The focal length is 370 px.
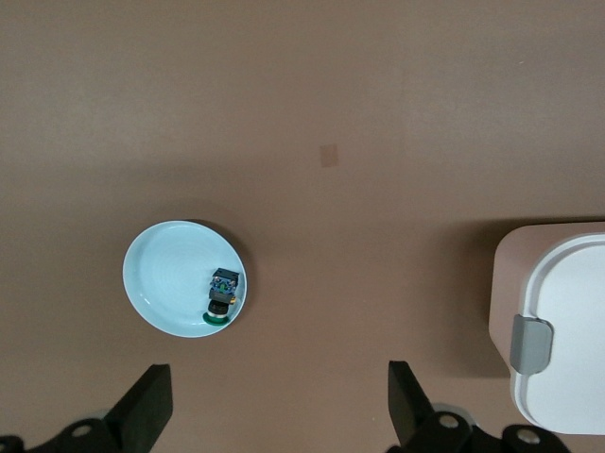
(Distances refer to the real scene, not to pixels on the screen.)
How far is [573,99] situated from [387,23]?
0.833 ft

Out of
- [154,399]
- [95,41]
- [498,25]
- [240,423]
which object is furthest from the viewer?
[240,423]

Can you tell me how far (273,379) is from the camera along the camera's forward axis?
1.935 feet

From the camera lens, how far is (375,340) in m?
0.560

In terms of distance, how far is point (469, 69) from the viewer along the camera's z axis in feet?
1.498

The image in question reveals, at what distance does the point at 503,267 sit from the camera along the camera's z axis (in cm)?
45.7

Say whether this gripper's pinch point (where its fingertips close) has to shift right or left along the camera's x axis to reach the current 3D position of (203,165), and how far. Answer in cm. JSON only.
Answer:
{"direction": "left", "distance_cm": 13.1}

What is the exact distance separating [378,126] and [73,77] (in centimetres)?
41.7

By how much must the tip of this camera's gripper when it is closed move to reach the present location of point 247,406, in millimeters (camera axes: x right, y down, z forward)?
(-87, 230, 442)

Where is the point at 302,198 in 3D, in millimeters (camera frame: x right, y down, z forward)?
(-4, -45, 512)

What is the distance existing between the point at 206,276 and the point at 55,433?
0.427 meters

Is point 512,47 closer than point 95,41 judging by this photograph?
Yes

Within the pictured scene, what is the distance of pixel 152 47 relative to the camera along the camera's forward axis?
0.475 meters

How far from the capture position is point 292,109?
1.582 feet

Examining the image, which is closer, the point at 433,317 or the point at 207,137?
the point at 207,137

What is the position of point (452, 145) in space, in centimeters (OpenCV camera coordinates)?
(19.4, -11.2, 48.1)

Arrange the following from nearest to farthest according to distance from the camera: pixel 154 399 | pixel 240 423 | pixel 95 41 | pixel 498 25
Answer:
pixel 154 399 → pixel 498 25 → pixel 95 41 → pixel 240 423

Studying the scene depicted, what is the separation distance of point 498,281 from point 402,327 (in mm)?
153

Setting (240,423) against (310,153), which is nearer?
(310,153)

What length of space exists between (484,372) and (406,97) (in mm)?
428

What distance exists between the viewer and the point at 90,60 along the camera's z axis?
485 millimetres

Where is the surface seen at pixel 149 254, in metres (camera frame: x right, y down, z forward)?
(-0.233, 0.035, 0.546)

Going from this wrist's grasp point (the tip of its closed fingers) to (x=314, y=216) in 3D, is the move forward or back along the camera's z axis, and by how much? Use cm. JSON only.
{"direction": "forward", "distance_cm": 35.3}

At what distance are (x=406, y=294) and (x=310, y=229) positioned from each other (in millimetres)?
172

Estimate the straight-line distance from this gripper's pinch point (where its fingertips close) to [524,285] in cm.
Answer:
31.7

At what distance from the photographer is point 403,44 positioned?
455 millimetres

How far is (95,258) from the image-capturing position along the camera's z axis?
0.557 metres
